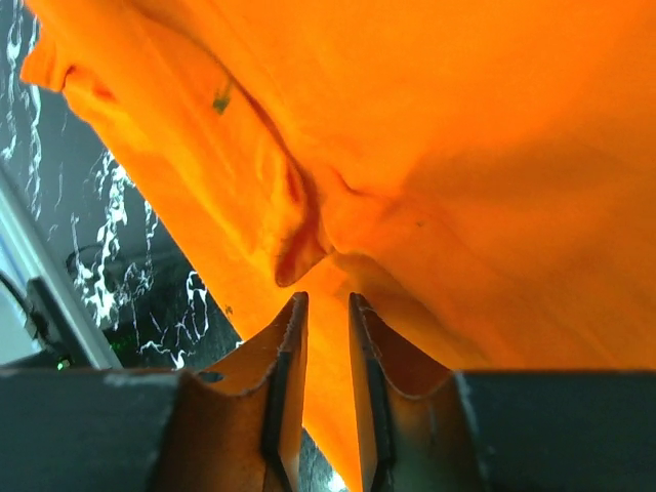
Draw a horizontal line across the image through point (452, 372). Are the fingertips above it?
Yes.
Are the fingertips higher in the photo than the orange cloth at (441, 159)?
No.
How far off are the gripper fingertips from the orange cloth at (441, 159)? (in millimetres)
65 millimetres.
